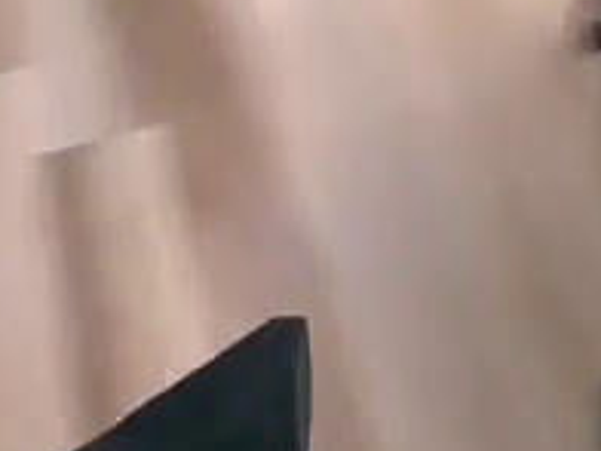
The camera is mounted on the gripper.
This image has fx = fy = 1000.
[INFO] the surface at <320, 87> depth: 14.3 inches
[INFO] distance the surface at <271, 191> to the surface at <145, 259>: 1.9 inches
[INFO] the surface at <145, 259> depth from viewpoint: 13.6 inches
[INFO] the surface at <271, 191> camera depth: 13.7 inches
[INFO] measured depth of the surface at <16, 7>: 15.6 inches
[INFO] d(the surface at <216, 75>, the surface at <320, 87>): 1.5 inches
